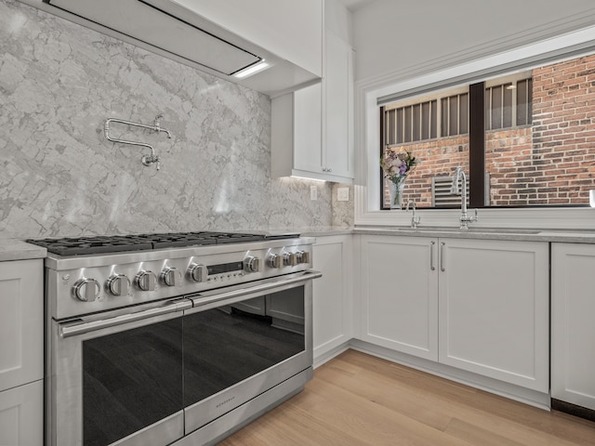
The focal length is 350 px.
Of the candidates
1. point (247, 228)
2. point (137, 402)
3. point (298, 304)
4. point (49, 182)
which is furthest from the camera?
point (247, 228)

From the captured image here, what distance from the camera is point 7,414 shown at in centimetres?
108

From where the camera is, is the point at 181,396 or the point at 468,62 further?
the point at 468,62

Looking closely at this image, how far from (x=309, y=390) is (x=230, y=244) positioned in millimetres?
1098

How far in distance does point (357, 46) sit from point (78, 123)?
2.38 m

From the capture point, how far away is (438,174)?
3.09 meters

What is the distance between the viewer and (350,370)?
2.40m

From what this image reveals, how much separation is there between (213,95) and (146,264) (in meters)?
1.37

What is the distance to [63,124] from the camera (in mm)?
1648

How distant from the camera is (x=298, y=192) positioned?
9.54 ft

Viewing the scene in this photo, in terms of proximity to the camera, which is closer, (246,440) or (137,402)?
(137,402)

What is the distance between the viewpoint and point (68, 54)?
1664 millimetres

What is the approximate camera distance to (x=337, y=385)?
85.9 inches

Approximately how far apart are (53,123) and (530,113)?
3037 mm

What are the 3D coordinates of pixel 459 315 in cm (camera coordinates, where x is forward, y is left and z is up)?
(217, -99, -57)

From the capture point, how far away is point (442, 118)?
3039 millimetres

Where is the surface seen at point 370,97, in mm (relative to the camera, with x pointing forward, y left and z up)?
(3127, -644, 1111)

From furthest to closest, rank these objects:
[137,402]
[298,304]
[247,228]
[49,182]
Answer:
[247,228], [298,304], [49,182], [137,402]

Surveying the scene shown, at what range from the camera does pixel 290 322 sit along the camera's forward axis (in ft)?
6.39

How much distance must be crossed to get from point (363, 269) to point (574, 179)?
157cm

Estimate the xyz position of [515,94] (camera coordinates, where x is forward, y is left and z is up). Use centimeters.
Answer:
(268, -165, 97)

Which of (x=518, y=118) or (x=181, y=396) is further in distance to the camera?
(x=518, y=118)

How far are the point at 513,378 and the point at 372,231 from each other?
3.93ft
